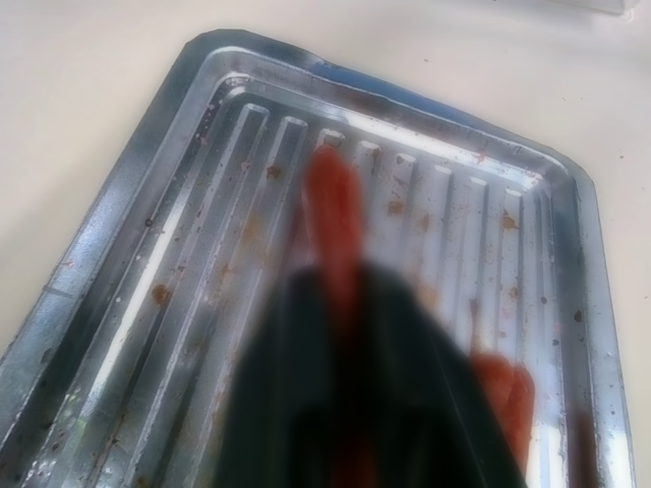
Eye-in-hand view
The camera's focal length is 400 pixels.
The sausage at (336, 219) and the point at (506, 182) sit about 7.6 centimetres from each other.
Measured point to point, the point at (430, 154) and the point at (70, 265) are 11.2 centimetres apart.
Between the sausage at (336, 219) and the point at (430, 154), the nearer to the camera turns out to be the sausage at (336, 219).
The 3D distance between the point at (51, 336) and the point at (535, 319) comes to 12.6 centimetres.
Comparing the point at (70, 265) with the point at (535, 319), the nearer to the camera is the point at (70, 265).
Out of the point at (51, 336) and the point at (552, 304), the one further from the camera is the point at (552, 304).
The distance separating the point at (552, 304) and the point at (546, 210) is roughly 3.4 centimetres.
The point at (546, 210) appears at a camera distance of 14.0 centimetres.
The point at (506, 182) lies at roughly 14.2 centimetres from the camera.
